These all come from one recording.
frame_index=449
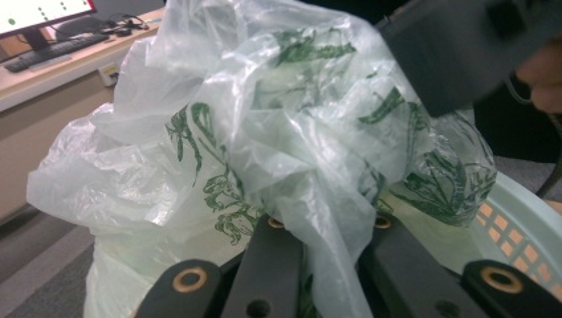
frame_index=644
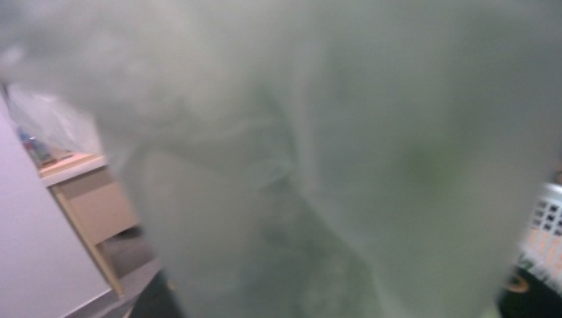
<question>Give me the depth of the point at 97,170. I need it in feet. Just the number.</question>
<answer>4.3</answer>
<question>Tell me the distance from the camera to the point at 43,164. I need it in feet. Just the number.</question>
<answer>4.1</answer>
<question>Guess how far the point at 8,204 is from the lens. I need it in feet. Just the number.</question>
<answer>3.6</answer>
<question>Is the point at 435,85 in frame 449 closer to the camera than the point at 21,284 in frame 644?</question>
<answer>Yes</answer>
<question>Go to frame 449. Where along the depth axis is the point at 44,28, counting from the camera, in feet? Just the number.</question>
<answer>4.5</answer>
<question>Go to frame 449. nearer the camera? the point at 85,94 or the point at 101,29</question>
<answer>point at 85,94</answer>
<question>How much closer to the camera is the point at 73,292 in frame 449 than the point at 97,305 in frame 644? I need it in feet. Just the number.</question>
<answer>0.7</answer>
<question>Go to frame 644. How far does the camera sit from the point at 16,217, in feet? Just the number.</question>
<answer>3.7</answer>
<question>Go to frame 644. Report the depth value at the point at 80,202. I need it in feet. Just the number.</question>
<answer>4.2</answer>
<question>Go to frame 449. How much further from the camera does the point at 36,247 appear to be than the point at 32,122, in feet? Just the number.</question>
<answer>0.9</answer>
